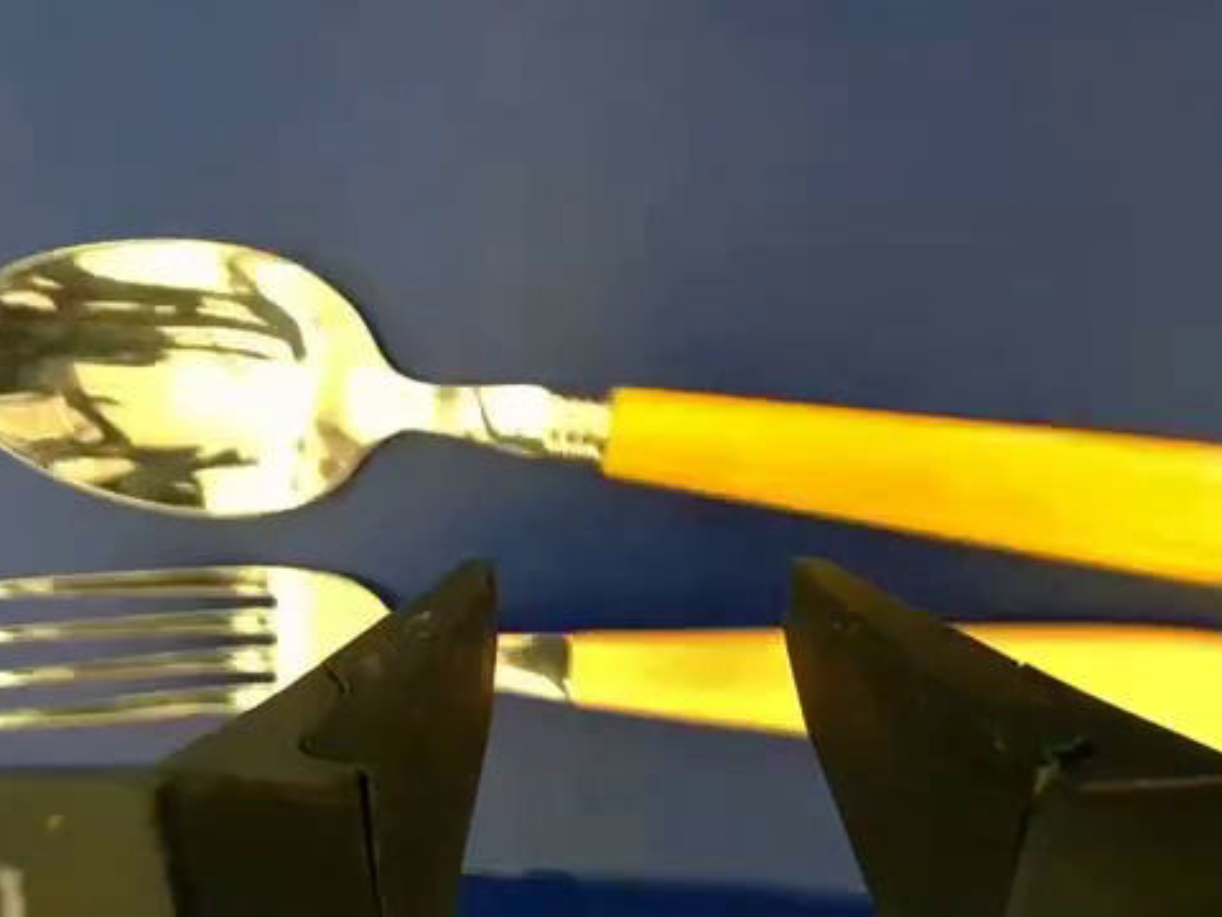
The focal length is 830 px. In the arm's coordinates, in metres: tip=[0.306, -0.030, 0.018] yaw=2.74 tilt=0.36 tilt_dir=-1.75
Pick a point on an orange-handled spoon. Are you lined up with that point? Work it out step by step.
Orange-handled spoon: at (589, 419)
Where the gripper would land: (645, 585)
Gap right in the image ≈ -0.009 m
Gap up in the image ≈ 0.026 m
Image right, in the arm's axes = (cos(yaw), sin(yaw)) = (cos(2.74), sin(2.74)) = (-0.920, 0.391)
Image up, in the arm's axes = (-sin(yaw), cos(yaw)) = (-0.391, -0.920)
Move = gap right · image right + gap up · image up = -0.009 · (-0.920, 0.391) + 0.026 · (-0.391, -0.920) = (-0.002, -0.027) m
Goal = tip + move = (0.306, -0.030) + (-0.002, -0.027) = (0.304, -0.057) m
Length of the move = √((-0.002)² + (-0.027)²) = 0.027 m
Lined up (within 0.02 m)? 0.027 ≥ 0.02, so no
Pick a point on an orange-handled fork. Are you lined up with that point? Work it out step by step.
Orange-handled fork: at (207, 632)
Where the gripper would land: (645, 585)
Gap right in the image ≈ -0.075 m
Gap up in the image ≈ -0.009 m
Image right, in the arm's axes = (cos(yaw), sin(yaw)) = (cos(2.74), sin(2.74)) = (-0.920, 0.391)
Image up, in the arm's axes = (-sin(yaw), cos(yaw)) = (-0.391, -0.920)
Move = gap right · image right + gap up · image up = -0.075 · (-0.920, 0.391) + (-0.009) · (-0.391, -0.920) = (0.073, -0.021) m
Goal = tip + move = (0.306, -0.030) + (0.073, -0.021) = (0.379, -0.051) m
Length of the move = √(0.073² + (-0.021)²) = 0.076 m
Lined up (within 0.02 m)? 0.076 ≥ 0.02, so no
